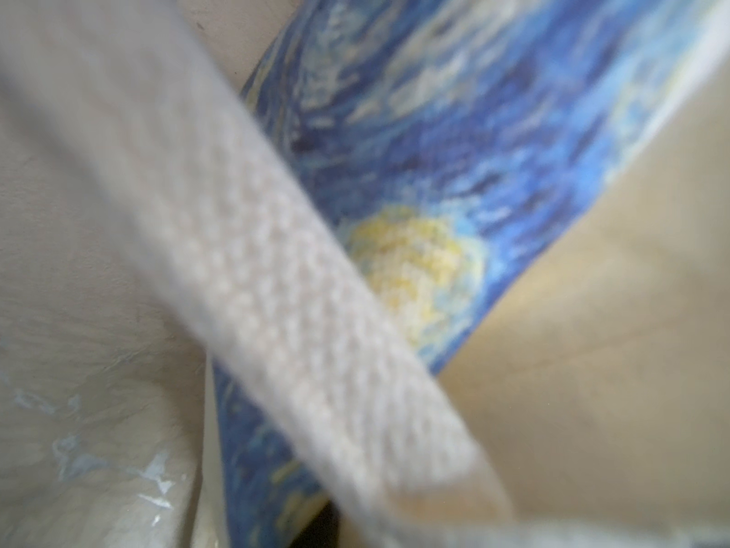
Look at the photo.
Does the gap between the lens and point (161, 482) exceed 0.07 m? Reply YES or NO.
YES
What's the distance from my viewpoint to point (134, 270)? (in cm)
around 11.9 cm
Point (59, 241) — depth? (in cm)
around 10.5 cm
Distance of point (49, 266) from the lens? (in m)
around 0.103 m
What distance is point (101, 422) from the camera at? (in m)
around 0.106 m
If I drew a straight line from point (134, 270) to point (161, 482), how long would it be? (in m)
around 0.077 m
